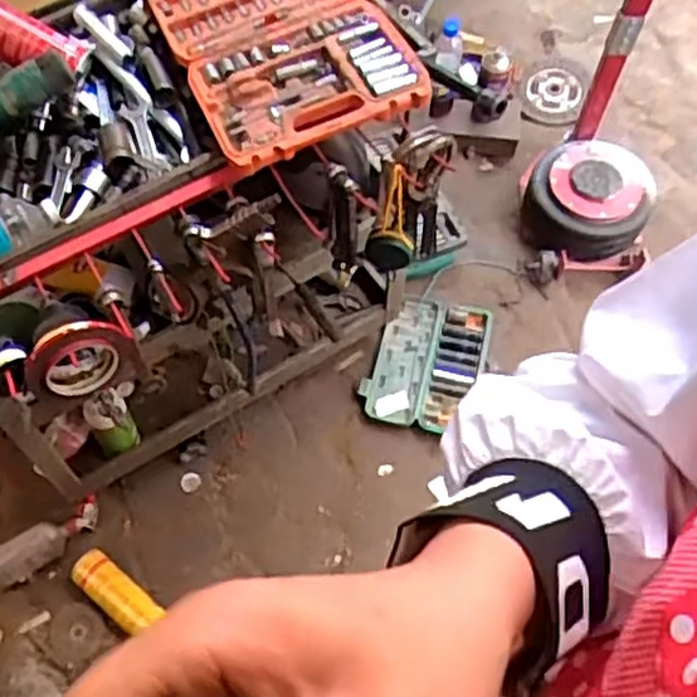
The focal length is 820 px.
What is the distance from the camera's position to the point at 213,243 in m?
0.911

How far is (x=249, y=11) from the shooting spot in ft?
3.224

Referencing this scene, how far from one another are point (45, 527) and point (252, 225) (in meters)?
0.783

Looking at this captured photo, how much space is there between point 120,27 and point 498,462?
0.906 meters

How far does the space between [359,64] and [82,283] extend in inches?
19.85

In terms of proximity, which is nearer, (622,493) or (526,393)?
(622,493)

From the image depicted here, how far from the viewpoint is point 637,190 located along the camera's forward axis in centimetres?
170.0

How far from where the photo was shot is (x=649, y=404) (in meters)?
0.321

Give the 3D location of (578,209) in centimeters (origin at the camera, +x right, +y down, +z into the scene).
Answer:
(45.3, -27.7, 166.0)

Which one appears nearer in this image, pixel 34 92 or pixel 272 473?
pixel 34 92

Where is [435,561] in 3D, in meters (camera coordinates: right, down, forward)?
(0.026, 0.063, 0.248)

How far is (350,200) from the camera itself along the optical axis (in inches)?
38.12

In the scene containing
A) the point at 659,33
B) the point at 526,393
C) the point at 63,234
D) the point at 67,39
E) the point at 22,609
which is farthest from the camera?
the point at 659,33

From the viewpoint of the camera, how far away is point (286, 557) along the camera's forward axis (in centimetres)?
145.9

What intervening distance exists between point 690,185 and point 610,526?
1647 millimetres

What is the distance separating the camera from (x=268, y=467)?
152.0 cm

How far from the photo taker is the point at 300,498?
1.502 m

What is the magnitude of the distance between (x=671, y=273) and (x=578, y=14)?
191.4 centimetres

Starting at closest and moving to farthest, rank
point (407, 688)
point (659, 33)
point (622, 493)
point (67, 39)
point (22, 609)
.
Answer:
point (407, 688), point (622, 493), point (67, 39), point (22, 609), point (659, 33)

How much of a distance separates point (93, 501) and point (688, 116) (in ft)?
5.088

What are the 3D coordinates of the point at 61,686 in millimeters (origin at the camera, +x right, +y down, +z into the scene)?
(-474, 556, 1325)

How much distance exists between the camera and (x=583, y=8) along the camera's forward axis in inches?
80.82
